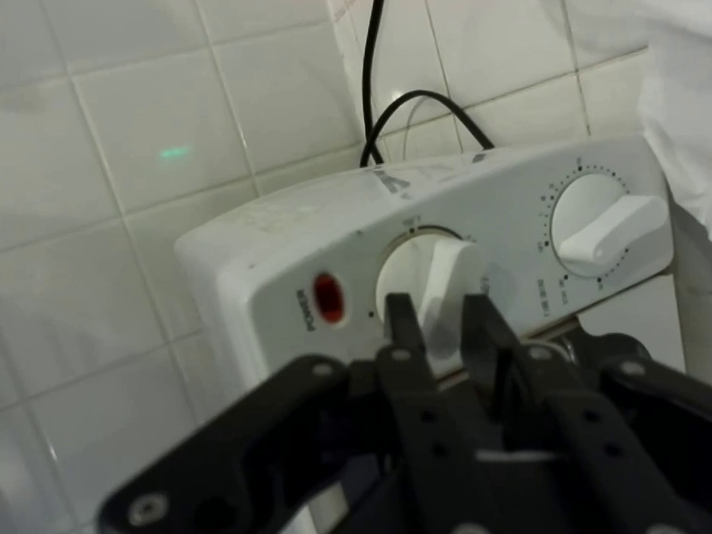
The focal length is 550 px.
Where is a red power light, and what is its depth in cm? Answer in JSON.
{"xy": [329, 297], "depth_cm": 17.6}
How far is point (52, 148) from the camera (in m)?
0.43
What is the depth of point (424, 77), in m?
0.41
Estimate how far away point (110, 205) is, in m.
0.44
